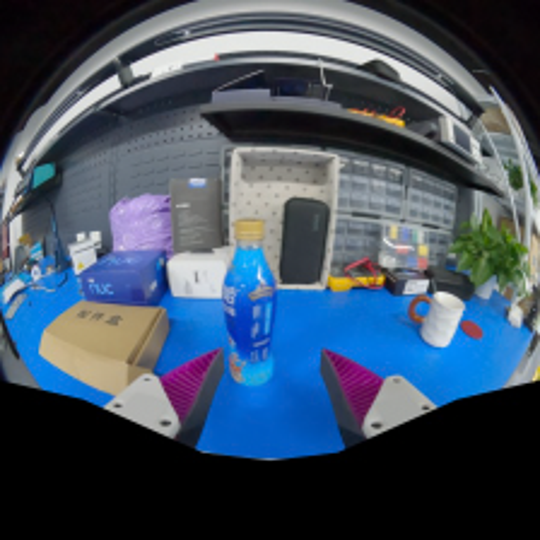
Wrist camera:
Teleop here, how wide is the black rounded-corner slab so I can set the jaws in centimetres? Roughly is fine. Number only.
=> 10
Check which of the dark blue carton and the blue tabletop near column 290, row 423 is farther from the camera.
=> dark blue carton
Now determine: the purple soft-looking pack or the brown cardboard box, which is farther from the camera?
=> purple soft-looking pack
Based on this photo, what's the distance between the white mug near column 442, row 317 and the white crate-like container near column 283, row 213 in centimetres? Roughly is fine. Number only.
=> 43
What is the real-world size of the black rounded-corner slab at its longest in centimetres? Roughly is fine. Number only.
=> 22
